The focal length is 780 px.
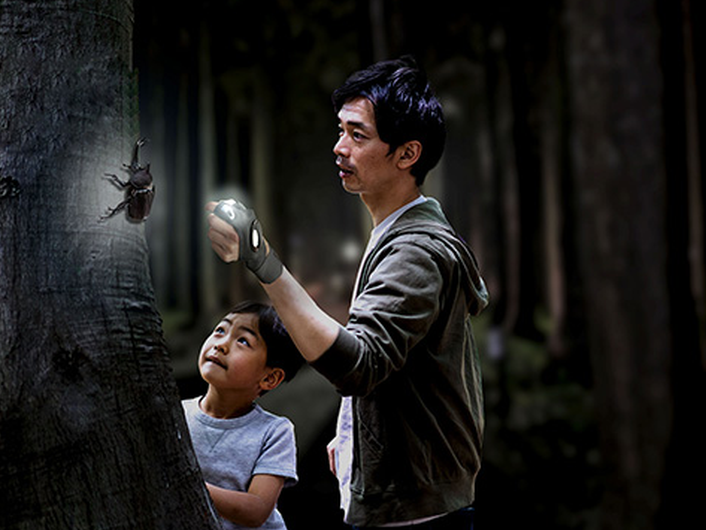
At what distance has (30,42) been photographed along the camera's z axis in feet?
5.67

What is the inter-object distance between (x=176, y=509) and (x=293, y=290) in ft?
1.94

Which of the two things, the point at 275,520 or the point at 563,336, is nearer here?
the point at 275,520

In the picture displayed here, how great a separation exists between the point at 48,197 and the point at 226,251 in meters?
0.42

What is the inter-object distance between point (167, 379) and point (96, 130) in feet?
2.01

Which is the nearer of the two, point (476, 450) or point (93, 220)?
point (93, 220)

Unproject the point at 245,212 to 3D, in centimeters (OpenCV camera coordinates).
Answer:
(-23, -11, 169)

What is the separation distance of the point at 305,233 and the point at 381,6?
14.3 m

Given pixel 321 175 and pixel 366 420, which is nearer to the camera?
pixel 366 420

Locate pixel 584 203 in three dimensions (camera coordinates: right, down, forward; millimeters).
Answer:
(1690, -449, 5773)

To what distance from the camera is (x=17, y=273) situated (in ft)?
5.51

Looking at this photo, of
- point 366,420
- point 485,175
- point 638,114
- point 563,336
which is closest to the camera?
point 366,420

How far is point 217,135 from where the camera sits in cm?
1207

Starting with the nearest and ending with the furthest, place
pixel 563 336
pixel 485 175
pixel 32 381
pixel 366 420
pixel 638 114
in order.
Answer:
pixel 32 381 → pixel 366 420 → pixel 638 114 → pixel 563 336 → pixel 485 175

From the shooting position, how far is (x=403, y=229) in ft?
6.63

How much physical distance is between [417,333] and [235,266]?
940 centimetres

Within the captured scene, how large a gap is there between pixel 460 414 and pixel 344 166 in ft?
2.36

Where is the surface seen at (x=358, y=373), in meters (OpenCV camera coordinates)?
(0.01, 0.24, 1.74)

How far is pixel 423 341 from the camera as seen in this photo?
2.02 metres

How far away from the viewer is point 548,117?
10.2 metres

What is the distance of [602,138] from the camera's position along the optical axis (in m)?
5.73

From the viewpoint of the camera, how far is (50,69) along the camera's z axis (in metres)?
1.74

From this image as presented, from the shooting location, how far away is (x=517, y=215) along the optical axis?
9800mm
